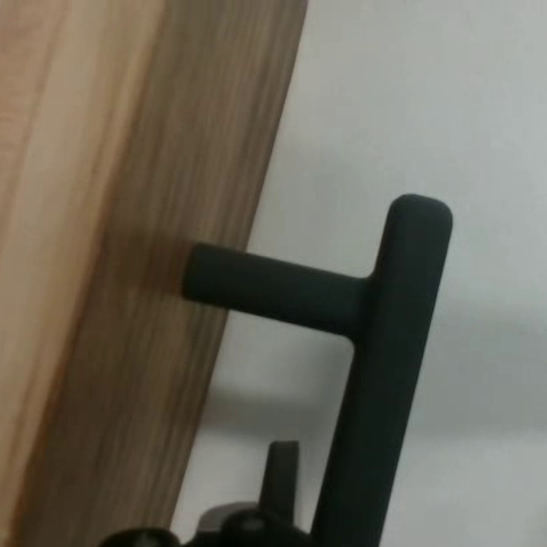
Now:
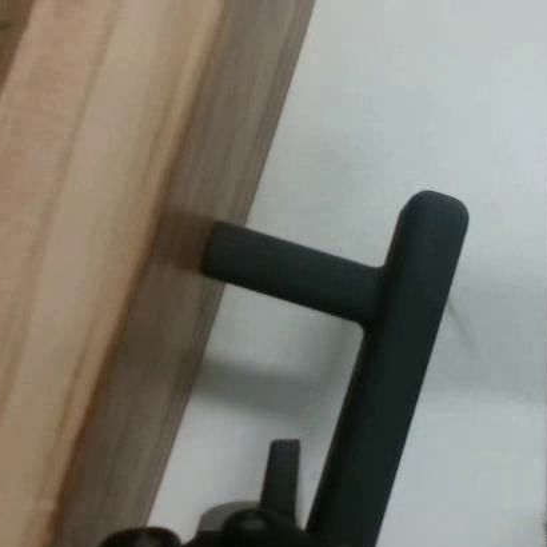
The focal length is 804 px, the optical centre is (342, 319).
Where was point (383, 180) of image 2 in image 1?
out of view
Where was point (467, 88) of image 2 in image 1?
out of view
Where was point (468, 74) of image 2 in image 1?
out of view
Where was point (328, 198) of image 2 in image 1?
out of view
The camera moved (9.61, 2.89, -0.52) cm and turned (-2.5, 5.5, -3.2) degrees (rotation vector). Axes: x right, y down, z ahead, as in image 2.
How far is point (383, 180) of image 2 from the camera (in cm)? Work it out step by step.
Same point in image 1: out of view, so can't triangulate
Depth by eye: about 26.6 cm
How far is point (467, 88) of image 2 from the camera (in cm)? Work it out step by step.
Same point in image 1: out of view, so can't triangulate
Depth by eye: about 27.0 cm
